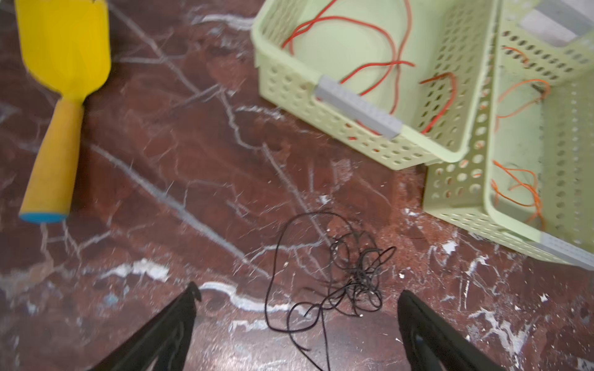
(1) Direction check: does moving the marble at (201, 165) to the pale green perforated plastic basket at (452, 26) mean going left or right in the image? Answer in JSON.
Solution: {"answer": "right"}
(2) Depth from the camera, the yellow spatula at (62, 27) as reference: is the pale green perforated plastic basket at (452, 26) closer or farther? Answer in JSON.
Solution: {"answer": "farther"}
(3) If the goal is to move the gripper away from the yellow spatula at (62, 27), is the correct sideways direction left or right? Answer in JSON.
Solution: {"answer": "right"}
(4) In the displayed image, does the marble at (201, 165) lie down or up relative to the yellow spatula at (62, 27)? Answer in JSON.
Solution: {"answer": "down"}
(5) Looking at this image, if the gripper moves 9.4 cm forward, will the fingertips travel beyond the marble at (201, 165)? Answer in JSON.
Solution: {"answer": false}
